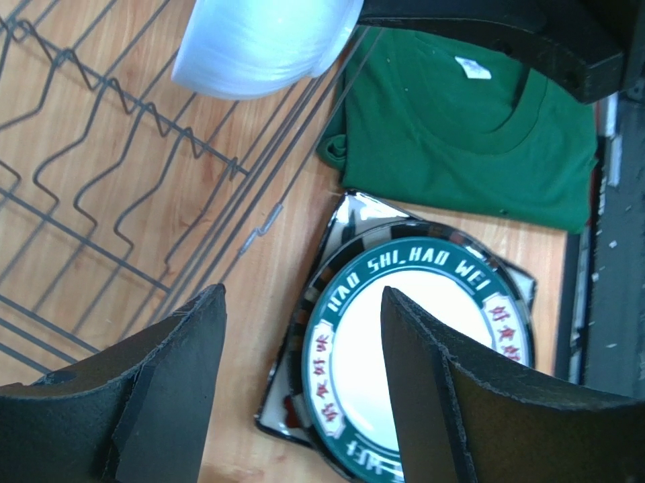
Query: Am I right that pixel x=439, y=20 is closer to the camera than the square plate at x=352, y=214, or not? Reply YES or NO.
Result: YES
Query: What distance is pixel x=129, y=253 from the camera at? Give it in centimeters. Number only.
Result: 33.5
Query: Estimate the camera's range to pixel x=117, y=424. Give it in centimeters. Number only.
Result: 6.2
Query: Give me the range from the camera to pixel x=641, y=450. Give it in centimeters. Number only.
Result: 4.0
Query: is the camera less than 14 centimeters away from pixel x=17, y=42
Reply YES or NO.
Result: NO
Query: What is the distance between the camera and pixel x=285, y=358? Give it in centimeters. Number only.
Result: 33.9
